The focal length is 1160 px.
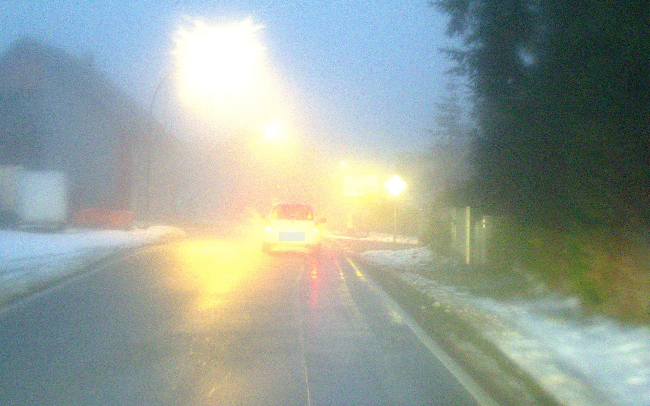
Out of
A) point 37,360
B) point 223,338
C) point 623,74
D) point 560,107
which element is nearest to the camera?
point 37,360

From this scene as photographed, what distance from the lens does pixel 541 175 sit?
50.4 feet

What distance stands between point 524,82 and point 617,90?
9133 mm

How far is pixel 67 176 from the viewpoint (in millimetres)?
45159

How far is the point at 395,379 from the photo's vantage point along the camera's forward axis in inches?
1248

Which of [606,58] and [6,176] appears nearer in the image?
[606,58]

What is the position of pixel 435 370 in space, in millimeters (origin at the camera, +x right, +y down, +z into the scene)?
(946, 1431, 9698)

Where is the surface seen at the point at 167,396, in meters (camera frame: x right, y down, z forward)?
(-1.10, 1.39, 8.21)

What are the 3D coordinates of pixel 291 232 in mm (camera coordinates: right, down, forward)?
(-820, 873, 30497)

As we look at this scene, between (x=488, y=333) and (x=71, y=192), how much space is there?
1384 inches

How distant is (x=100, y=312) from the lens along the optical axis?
44.1ft

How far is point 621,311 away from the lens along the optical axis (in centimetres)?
1210

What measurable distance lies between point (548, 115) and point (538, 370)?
21.8ft

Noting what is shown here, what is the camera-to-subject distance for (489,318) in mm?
13354

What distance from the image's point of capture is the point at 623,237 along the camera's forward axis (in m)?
11.5

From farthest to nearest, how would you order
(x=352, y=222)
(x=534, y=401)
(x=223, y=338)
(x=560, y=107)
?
(x=352, y=222) > (x=560, y=107) > (x=223, y=338) > (x=534, y=401)

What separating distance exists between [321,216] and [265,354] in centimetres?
2024

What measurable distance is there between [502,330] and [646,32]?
3597 mm

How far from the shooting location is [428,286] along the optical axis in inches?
731

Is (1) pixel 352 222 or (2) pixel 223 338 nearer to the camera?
(2) pixel 223 338

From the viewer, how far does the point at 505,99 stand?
18300 mm

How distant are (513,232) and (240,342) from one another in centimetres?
906

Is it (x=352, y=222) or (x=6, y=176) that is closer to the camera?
(x=352, y=222)
